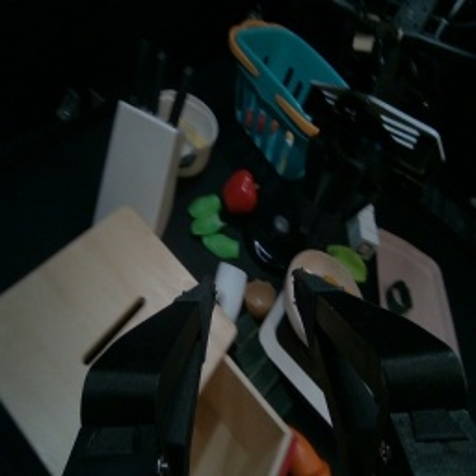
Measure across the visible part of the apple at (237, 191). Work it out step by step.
Real span ≈ 5.5 cm
Opposite edges: (222, 191), (257, 191)
Apparent span = 257 − 222 = 35 px
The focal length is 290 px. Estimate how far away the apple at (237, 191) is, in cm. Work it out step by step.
Distance from the camera = focal length × real span ÷ apparent span = 290 × 5.5 ÷ 35 = 45.6 cm
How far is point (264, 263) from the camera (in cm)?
43.9
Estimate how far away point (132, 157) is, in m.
0.338
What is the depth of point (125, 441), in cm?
6.9
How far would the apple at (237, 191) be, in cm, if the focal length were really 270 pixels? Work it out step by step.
Distance from the camera = focal length × real span ÷ apparent span = 270 × 5.5 ÷ 35 = 42.4 cm
